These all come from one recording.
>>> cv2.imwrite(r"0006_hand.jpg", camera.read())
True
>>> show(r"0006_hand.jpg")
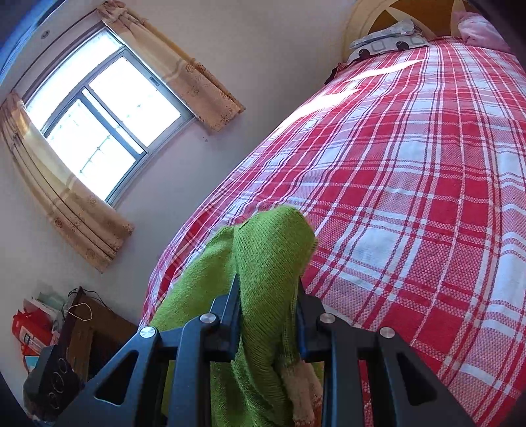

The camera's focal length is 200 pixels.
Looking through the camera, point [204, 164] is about 133.9 cm away.
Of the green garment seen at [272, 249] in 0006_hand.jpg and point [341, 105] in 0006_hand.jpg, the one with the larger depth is point [341, 105] in 0006_hand.jpg.
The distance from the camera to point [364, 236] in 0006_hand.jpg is 19.0 cm.
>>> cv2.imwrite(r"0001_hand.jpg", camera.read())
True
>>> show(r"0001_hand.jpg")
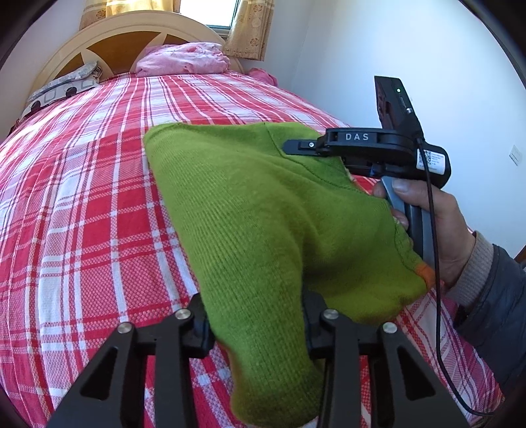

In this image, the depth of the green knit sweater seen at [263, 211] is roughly 10.0 cm.
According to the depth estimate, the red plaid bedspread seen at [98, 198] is 16.7 cm from the camera.
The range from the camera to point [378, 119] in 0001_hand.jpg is 114.2 cm.
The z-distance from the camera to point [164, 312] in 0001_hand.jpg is 11.5 cm.
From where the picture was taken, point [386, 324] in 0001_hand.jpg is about 6.5 cm away.
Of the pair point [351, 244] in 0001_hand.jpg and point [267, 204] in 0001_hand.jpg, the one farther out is point [351, 244] in 0001_hand.jpg.
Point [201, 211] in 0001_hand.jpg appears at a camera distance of 10.2 cm.
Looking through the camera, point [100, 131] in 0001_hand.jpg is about 27.7 cm away.
